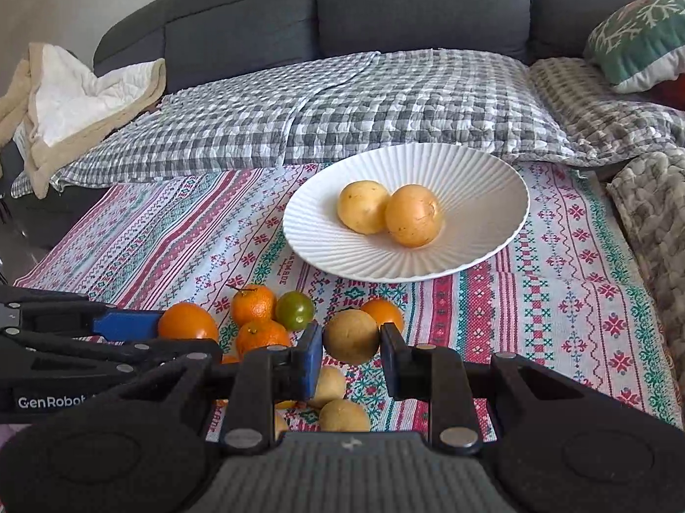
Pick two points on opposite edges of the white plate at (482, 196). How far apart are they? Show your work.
Real span ≈ 20.4 cm
Opposite edges: (283, 226), (529, 199)
Span in pixels = sqrt((529 - 283)^2 + (226 - 199)^2) = 247 px
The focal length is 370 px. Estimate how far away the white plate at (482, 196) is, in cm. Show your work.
Depth = focal length * real span / span in pixels = 370 * 20.4 / 247 = 30.6 cm
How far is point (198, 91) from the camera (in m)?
0.946
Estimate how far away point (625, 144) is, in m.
0.296
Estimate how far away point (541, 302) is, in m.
0.227
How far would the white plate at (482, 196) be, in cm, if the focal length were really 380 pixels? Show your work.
Depth = focal length * real span / span in pixels = 380 * 20.4 / 247 = 31.4 cm
